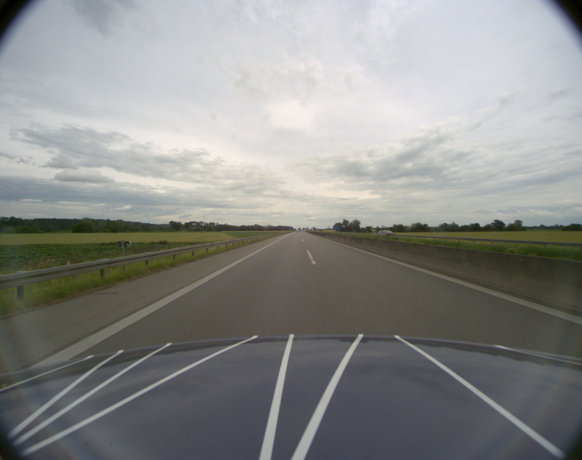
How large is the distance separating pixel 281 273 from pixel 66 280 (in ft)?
19.9

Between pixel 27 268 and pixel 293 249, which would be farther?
pixel 27 268

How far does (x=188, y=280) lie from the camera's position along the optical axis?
7166 millimetres

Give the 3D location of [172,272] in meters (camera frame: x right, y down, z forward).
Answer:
(-5.07, 1.71, 8.67)

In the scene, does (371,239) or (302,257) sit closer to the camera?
(302,257)

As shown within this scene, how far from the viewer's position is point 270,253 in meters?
14.7

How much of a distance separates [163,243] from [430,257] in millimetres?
57818

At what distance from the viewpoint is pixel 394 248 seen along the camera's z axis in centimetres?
1028

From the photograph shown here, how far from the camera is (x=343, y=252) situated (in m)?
14.0

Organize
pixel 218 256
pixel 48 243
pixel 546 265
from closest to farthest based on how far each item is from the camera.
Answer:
1. pixel 546 265
2. pixel 218 256
3. pixel 48 243

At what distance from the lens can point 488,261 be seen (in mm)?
5298

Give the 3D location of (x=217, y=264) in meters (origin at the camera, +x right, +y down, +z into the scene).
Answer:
(-3.80, 1.63, 10.48)

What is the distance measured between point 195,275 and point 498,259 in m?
9.81

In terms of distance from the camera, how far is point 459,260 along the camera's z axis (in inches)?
241

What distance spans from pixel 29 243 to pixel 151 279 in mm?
68002

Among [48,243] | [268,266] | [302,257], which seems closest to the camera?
[268,266]

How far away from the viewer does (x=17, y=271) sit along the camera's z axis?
56.4 feet

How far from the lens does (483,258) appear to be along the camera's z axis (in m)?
5.46

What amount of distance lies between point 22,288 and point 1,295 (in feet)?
1.12

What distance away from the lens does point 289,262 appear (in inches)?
414

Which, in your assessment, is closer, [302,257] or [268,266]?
[268,266]

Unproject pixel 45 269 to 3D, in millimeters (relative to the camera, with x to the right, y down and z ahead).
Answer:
(-20910, 3152, 17351)

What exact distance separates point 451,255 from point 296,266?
18.7 ft
